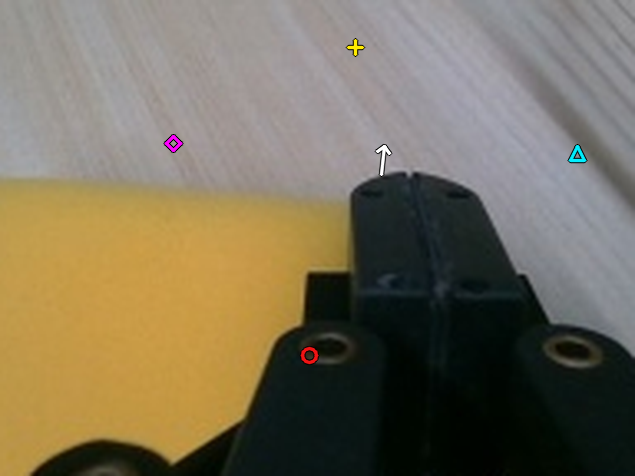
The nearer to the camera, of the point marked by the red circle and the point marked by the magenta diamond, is the point marked by the red circle.
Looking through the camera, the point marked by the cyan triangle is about 14.0 centimeters away.
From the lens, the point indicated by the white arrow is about 14.7 centimeters away.
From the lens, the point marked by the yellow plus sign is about 15.7 centimeters away.
